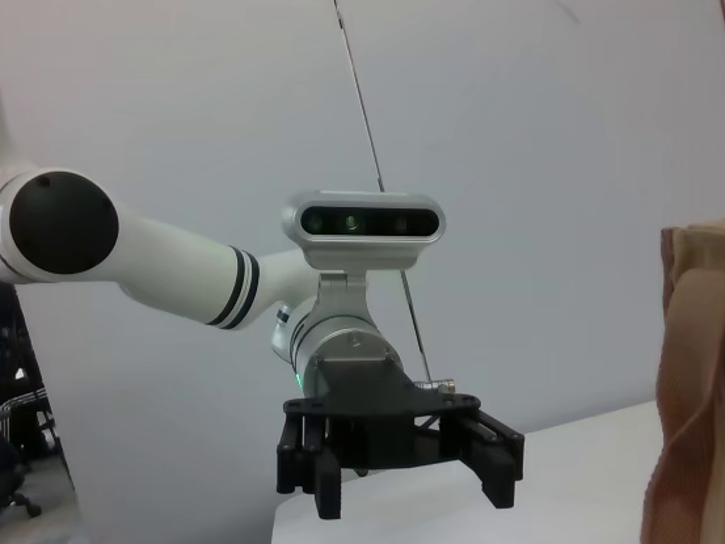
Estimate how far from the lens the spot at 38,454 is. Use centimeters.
Somewhere near 379.0 centimeters.

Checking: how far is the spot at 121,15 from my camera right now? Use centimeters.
Close to 80.3 centimeters.

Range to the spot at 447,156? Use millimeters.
The spot at 447,156 sits about 842 millimeters away.

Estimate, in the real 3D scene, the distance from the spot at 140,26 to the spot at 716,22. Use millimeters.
It's about 595 millimeters.

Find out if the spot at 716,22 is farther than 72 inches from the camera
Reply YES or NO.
NO

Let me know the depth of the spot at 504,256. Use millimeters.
856 millimeters.

